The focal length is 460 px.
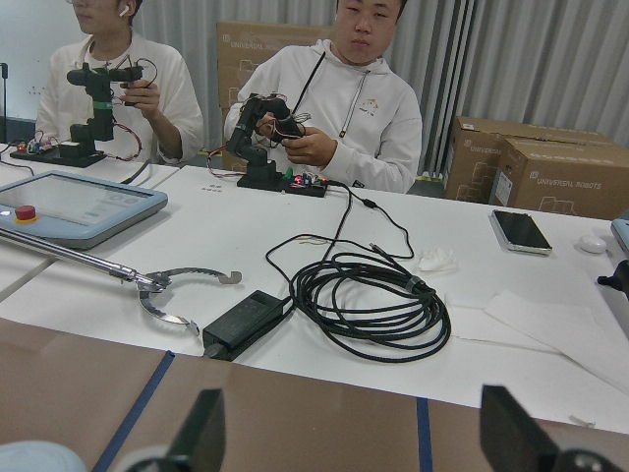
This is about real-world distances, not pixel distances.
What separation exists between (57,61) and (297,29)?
4.965 ft

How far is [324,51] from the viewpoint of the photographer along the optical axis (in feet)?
4.381

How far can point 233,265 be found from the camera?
72.9 cm

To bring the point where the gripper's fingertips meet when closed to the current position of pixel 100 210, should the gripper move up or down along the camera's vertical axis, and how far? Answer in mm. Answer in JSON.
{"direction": "up", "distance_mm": 101}

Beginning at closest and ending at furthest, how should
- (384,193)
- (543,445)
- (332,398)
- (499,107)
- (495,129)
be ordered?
(543,445), (332,398), (384,193), (495,129), (499,107)

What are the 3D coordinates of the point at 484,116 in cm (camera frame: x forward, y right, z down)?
(303.1, 111.0, -79.2)

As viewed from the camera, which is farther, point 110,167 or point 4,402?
point 110,167

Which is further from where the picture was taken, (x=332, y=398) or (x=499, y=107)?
(x=499, y=107)

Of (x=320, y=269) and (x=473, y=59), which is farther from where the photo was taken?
(x=473, y=59)

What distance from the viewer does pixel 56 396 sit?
0.384m

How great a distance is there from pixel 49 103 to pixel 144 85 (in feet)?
1.602

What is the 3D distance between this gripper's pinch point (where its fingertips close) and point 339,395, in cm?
26.2

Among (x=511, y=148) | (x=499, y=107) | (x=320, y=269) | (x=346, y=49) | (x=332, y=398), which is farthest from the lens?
(x=499, y=107)

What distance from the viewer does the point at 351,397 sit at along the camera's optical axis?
406 millimetres

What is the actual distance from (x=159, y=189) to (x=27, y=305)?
0.421 meters

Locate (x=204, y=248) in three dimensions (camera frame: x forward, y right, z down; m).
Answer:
(0.772, -0.189, 0.021)

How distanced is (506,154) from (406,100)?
145.6cm

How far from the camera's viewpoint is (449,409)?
402mm

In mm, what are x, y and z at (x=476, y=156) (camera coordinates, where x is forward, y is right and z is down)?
(2729, 952, -472)

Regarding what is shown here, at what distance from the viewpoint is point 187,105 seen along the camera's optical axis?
4.862 ft

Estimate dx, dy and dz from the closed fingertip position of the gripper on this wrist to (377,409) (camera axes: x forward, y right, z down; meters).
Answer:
(0.237, 0.041, 0.093)

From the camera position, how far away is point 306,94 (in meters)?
1.324

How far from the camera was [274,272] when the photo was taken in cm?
72.2

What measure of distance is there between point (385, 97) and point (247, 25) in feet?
5.268

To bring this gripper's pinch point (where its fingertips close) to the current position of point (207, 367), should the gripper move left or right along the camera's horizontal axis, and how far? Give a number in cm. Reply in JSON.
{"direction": "left", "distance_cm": 11.3}

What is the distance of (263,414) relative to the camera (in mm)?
384

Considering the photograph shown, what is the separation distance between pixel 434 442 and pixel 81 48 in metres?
1.511
